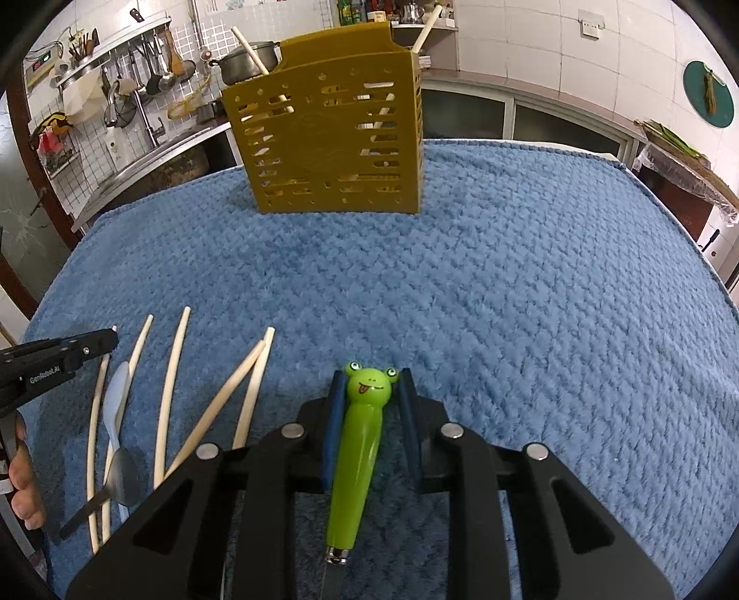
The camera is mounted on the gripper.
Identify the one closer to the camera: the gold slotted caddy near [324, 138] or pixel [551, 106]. the gold slotted caddy near [324, 138]
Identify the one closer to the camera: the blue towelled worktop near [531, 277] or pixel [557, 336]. pixel [557, 336]
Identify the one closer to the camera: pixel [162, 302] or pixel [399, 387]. pixel [399, 387]
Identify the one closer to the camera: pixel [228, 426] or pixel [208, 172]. pixel [228, 426]
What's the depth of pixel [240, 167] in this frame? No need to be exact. about 36 cm
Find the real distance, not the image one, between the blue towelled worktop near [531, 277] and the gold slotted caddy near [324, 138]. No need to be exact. about 18 cm
